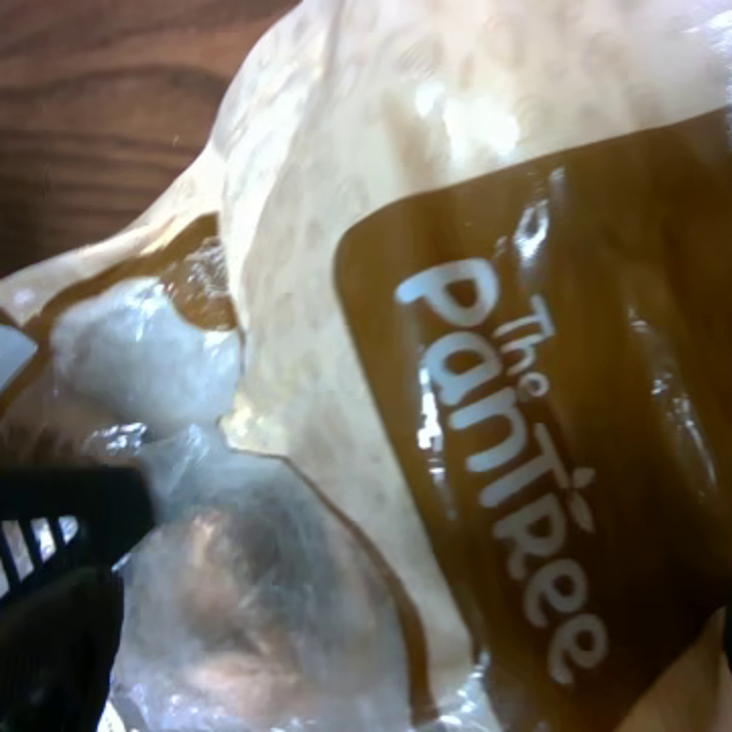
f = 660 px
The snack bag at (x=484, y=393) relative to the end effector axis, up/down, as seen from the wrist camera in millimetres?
Nudge it 25 millimetres up.

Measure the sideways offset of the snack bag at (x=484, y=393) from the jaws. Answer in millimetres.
9 millimetres to the right, more or less.

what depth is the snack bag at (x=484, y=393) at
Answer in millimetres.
Roughly 101 millimetres.

